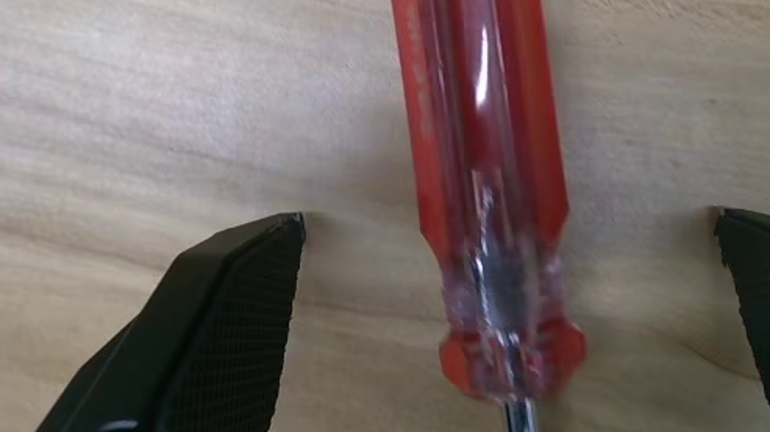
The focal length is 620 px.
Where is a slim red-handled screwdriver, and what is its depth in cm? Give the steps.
Pixel: (478, 141)
Endpoints: (418, 191), (564, 172)
Apparent span = sqrt((564 - 418)**2 + (191 - 172)**2) = 147 px
Physical span ~ 2.3 cm
Depth = focal length * physical span / apparent span = 620 * 2.3 / 147 = 9.7 cm
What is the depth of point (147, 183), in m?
0.109
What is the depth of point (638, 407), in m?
0.105
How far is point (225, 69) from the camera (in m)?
0.108
